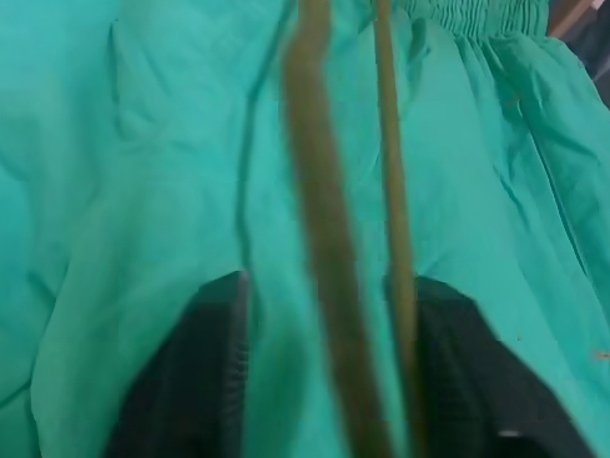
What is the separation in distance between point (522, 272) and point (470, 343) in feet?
0.418

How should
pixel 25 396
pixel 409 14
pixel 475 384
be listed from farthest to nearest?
1. pixel 409 14
2. pixel 25 396
3. pixel 475 384

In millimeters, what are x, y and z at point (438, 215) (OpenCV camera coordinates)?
(49, -5, 186)

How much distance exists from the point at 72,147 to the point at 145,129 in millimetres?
26

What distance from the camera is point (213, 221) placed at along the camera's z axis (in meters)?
0.151

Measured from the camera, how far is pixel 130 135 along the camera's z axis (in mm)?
149

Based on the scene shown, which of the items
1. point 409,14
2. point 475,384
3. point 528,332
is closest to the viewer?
point 475,384

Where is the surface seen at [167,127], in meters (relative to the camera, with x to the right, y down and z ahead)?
(-0.042, -0.031, 0.151)

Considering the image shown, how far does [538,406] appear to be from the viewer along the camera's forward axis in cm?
6.6

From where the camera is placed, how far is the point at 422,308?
8.2cm

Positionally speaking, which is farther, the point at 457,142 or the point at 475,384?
the point at 457,142

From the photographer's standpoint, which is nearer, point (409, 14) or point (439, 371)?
point (439, 371)

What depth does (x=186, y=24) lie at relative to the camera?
0.174 m

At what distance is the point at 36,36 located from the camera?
0.173 meters

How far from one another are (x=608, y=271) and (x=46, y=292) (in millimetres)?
199

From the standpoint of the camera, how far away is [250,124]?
17.7cm

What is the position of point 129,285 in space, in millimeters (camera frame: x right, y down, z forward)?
(-46, 15, 126)

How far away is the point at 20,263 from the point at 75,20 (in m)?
0.097

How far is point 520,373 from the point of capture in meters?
0.069

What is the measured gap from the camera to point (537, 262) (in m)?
0.193

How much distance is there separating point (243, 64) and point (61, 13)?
2.76 inches

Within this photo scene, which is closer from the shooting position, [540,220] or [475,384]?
[475,384]

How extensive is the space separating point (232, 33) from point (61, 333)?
12.6 cm
